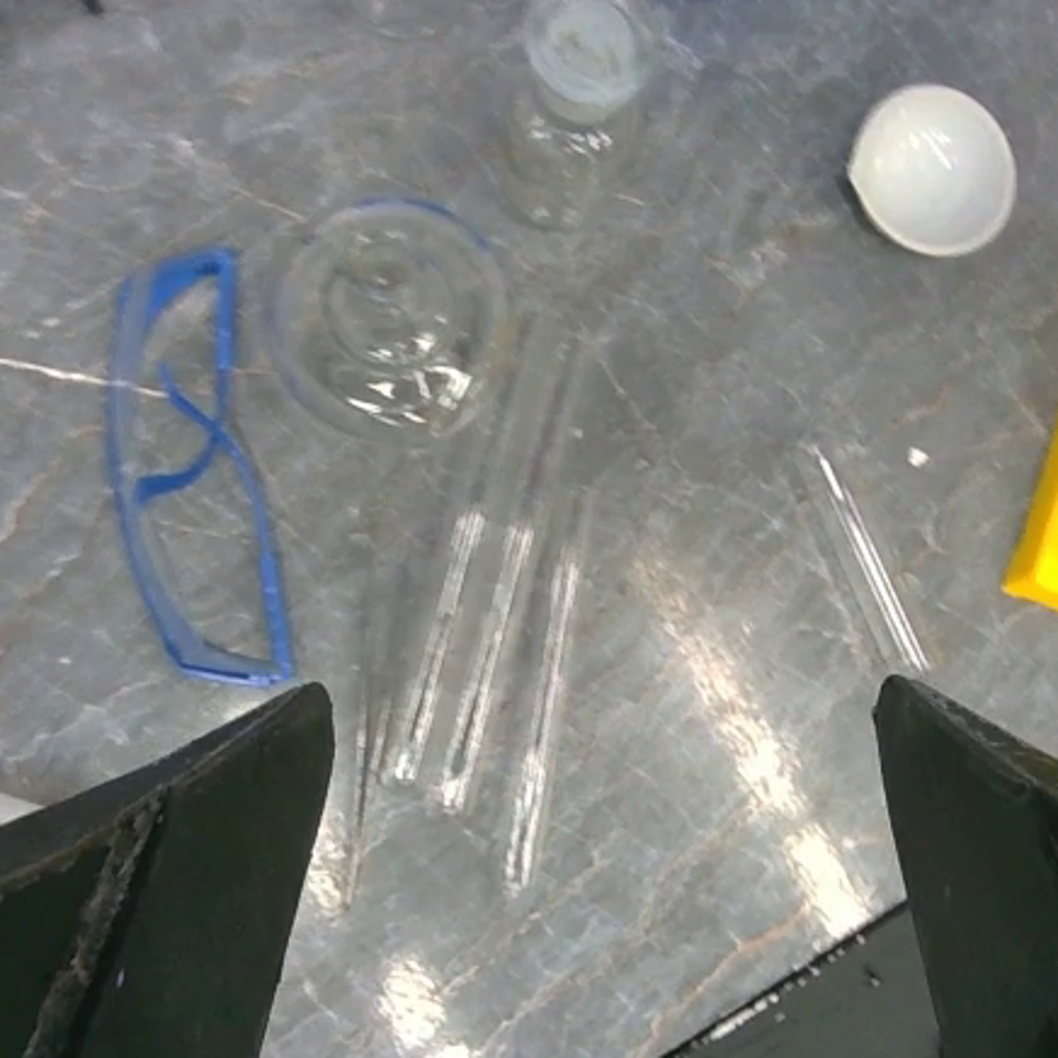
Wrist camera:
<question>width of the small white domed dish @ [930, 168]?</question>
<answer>Approximately 0.067 m</answer>
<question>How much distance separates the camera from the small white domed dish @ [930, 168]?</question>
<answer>Approximately 0.370 m</answer>
